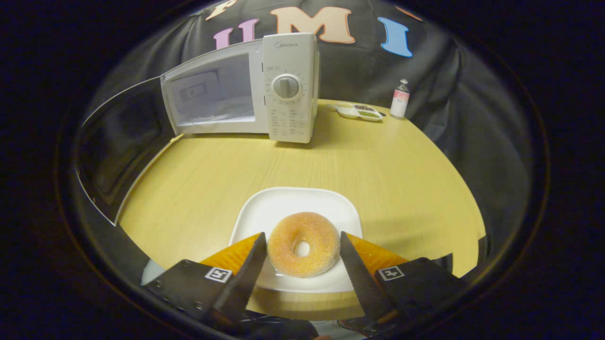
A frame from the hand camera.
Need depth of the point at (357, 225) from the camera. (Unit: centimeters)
16.6 centimeters
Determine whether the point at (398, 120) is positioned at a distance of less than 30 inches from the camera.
yep
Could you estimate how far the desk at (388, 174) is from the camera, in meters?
0.245 meters
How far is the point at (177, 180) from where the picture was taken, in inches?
9.4 inches
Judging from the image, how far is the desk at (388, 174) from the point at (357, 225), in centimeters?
13.8 centimeters
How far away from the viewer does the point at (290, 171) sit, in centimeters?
25.6 centimeters
